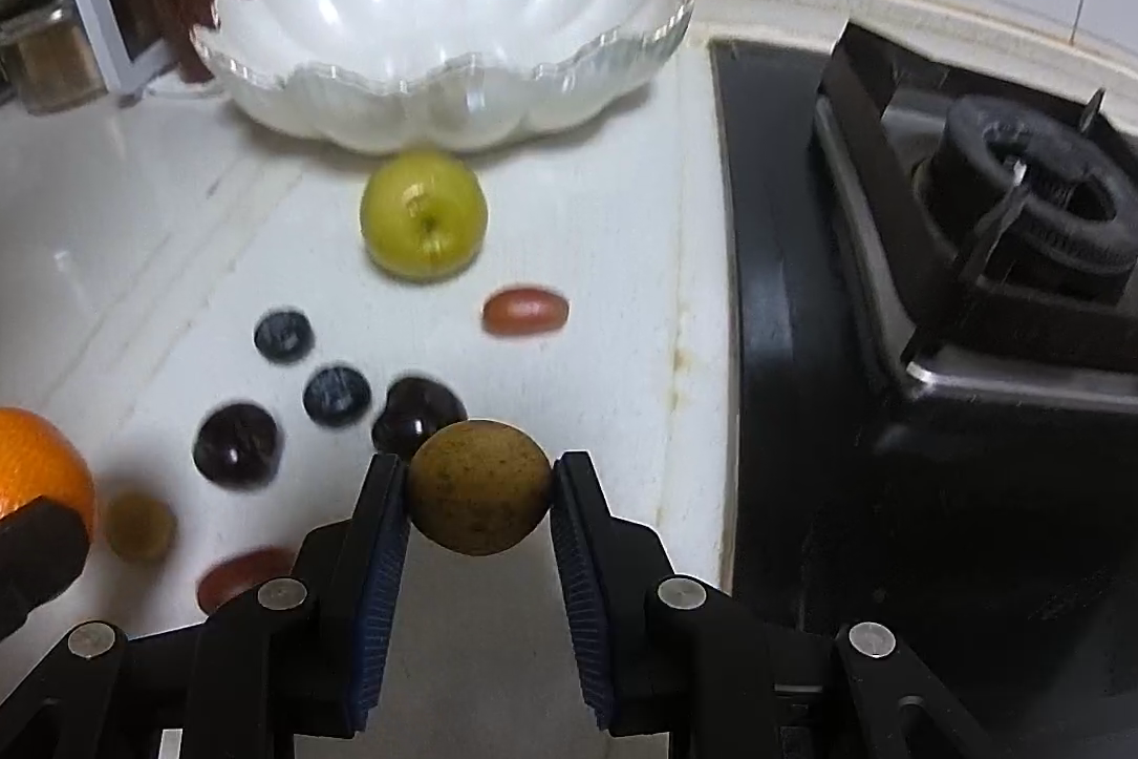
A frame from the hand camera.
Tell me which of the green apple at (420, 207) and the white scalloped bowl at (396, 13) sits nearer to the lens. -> the green apple
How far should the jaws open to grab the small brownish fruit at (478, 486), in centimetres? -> around 2.6 centimetres
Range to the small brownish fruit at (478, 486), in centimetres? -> around 10.9 centimetres
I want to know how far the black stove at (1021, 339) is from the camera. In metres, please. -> around 0.157 metres
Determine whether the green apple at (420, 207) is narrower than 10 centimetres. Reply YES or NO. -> YES
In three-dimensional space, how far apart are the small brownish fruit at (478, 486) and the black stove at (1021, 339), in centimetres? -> around 18.5 centimetres
